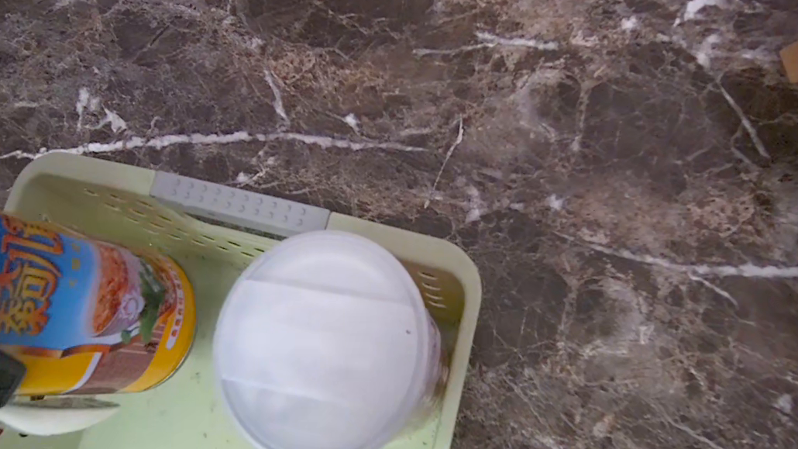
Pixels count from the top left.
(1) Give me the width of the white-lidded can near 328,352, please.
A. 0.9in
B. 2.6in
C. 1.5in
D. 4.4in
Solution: B. 2.6in
